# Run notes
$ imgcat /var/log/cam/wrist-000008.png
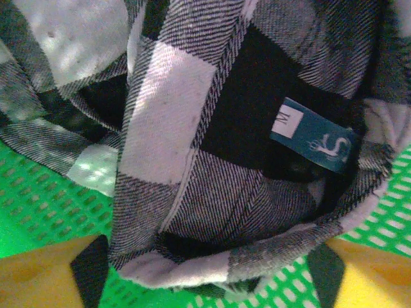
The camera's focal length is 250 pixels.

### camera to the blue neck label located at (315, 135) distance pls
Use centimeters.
8.6cm

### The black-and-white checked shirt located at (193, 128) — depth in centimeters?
7.3cm

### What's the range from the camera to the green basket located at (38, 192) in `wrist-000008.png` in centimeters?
14.6cm

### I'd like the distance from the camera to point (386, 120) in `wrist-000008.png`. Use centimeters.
7.9cm

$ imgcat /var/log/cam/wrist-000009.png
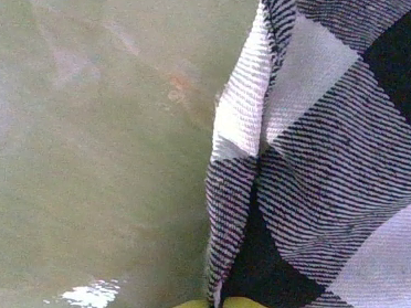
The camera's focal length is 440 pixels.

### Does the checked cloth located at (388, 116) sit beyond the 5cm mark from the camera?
Yes

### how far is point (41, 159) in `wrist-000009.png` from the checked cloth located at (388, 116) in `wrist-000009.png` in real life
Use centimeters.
8.2cm

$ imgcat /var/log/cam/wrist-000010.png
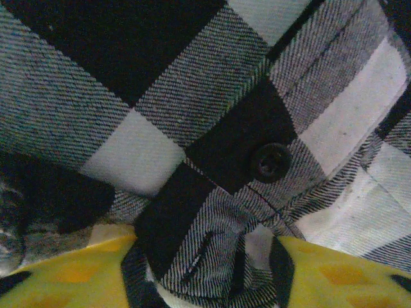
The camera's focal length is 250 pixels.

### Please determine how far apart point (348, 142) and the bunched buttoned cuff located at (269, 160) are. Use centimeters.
2.7cm

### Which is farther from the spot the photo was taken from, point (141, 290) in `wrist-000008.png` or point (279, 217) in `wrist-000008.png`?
Point (141, 290) in `wrist-000008.png`

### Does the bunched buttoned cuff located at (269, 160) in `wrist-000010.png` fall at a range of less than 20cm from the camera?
Yes

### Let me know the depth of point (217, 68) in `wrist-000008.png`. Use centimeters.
6.9cm

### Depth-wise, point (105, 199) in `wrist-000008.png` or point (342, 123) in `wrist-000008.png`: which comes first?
Point (342, 123) in `wrist-000008.png`

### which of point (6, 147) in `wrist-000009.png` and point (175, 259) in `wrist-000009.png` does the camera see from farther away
Point (175, 259) in `wrist-000009.png`

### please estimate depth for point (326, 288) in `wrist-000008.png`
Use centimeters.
8.1cm

